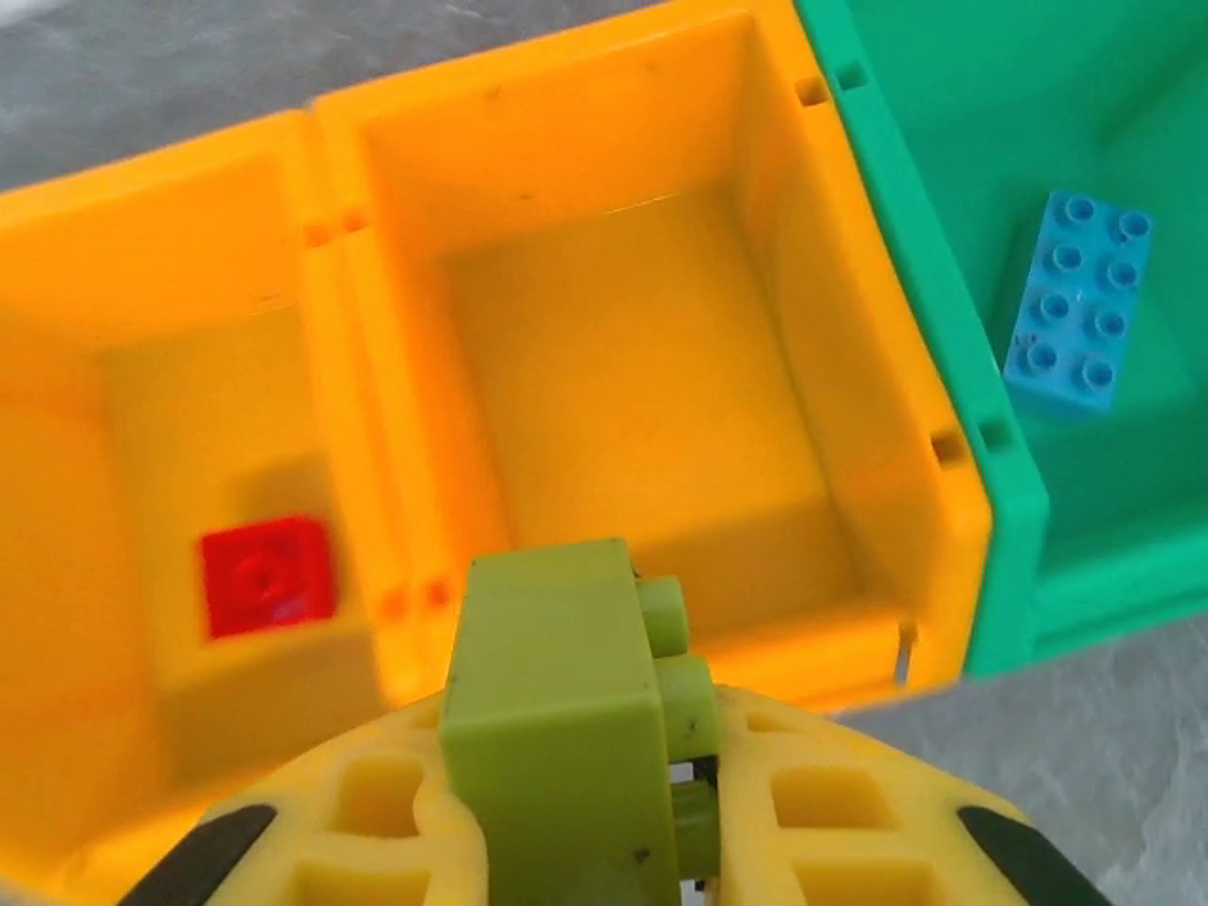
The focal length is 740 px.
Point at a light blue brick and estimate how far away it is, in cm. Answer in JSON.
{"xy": [1076, 304], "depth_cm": 21.6}
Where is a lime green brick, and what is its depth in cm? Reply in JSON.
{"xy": [557, 689], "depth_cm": 6.1}
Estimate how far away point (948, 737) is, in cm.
21.9
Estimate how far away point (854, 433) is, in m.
0.192
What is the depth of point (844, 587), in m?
0.223
